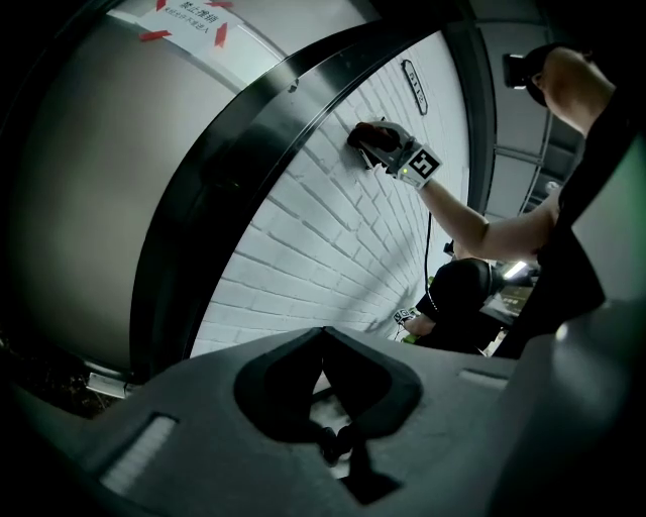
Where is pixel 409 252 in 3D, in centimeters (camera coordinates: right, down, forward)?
(52.9, -2.9, 86.8)

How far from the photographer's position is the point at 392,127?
278 millimetres

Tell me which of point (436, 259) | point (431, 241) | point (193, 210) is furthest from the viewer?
point (436, 259)

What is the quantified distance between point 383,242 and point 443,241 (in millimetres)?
1490

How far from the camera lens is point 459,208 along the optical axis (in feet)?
1.09

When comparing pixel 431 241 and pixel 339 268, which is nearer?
pixel 339 268

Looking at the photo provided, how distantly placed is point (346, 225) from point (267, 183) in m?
0.26

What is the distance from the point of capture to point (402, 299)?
119.2 centimetres

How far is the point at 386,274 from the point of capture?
2.478ft

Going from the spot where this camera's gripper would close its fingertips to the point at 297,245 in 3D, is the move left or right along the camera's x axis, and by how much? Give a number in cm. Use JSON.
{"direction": "left", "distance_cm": 7.2}

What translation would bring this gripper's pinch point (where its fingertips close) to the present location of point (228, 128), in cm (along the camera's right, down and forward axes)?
(-14.9, -24.4, 5.3)

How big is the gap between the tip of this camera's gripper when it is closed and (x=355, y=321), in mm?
735

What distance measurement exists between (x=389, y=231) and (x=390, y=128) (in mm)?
403

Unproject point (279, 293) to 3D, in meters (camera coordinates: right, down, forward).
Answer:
(-0.118, 0.095, 0.389)

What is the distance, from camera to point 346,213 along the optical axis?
424 millimetres

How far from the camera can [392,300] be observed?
101.2 centimetres

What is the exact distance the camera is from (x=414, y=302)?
1.66m

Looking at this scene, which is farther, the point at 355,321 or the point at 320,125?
the point at 355,321

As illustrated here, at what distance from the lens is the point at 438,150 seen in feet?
2.22

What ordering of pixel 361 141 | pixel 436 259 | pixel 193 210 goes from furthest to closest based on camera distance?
pixel 436 259
pixel 361 141
pixel 193 210

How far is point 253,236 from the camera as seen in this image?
0.963 feet

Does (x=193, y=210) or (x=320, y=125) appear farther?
(x=320, y=125)

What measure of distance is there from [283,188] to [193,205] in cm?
17.0

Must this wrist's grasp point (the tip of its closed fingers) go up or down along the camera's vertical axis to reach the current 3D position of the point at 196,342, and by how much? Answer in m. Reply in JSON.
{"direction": "down", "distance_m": 0.161}

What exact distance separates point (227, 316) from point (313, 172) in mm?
395

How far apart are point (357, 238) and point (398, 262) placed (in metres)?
0.44

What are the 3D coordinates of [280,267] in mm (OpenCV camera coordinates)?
(-106, 23, 361)
